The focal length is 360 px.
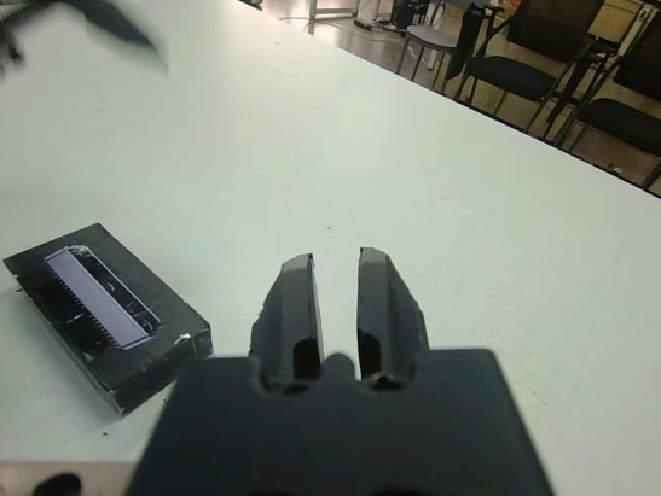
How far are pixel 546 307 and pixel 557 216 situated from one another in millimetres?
150

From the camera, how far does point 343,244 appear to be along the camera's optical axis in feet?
0.983

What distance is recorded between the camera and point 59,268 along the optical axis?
8.32 inches

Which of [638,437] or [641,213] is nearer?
[638,437]

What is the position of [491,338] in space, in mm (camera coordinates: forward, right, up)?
(248, 115, -65)

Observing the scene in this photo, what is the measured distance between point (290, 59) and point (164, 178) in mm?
380

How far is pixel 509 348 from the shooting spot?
0.244 metres

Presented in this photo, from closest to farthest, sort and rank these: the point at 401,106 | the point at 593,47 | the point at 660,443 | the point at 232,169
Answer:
the point at 660,443, the point at 232,169, the point at 401,106, the point at 593,47

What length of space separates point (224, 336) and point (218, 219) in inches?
4.47

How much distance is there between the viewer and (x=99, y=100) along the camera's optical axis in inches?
16.34

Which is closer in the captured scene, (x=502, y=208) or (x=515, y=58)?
(x=502, y=208)

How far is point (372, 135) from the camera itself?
17.86 inches

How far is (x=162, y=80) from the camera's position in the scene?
479 mm

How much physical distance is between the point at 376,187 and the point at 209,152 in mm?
170

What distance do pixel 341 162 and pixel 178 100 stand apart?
0.691 ft

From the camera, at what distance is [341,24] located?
11.655 feet

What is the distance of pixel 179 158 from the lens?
1.167ft

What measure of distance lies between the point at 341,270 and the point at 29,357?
7.67 inches

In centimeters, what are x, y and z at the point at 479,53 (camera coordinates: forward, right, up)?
(209.9, 85.2, 111.1)

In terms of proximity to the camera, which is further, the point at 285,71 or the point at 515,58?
the point at 515,58

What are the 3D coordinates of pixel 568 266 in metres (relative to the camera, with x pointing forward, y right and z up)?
(0.322, 0.220, -0.017)

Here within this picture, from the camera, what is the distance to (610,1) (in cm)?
197.0

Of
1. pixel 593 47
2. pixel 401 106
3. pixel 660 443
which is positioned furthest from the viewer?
pixel 593 47
